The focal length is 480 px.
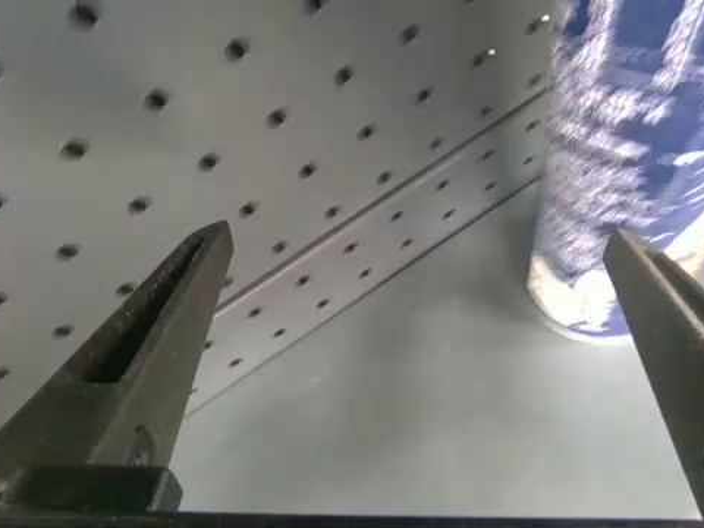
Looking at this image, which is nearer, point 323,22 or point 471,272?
point 323,22

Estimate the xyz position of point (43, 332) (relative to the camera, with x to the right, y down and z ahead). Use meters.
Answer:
(-0.098, 0.022, 0.157)

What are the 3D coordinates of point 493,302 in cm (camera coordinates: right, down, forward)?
(6.6, 1.8, 21.9)

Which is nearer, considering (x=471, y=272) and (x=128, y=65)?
(x=128, y=65)

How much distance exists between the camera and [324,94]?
14.5cm

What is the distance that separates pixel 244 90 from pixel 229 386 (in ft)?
0.48

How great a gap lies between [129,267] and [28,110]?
0.06 metres

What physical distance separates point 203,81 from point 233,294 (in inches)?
3.37

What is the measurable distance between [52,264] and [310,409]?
4.73 inches

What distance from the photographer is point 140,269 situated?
0.518 feet

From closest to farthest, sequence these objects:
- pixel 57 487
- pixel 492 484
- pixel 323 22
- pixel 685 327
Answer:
pixel 57 487, pixel 685 327, pixel 323 22, pixel 492 484

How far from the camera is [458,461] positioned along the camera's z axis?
0.19m

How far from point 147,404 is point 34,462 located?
0.063 ft

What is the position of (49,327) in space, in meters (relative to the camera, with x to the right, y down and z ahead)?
(-0.096, 0.020, 0.156)

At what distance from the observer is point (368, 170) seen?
176 millimetres

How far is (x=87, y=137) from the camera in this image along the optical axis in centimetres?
12.2

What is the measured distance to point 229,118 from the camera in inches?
5.37

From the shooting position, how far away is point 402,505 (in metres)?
0.19

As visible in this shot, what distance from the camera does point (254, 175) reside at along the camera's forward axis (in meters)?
0.15

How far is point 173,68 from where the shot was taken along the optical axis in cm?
12.0

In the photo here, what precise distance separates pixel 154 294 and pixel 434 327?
14.5cm

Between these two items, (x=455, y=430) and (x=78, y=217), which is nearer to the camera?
(x=78, y=217)

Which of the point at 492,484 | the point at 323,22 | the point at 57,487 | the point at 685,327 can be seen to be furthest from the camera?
the point at 492,484
